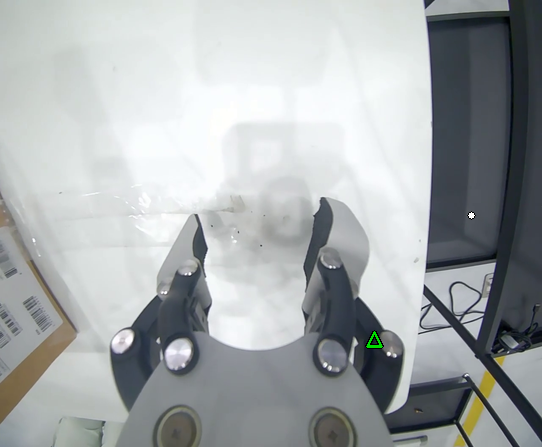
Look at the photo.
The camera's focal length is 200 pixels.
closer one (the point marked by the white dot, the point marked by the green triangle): point marked by the green triangle
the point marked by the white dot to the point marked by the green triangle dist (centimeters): 89
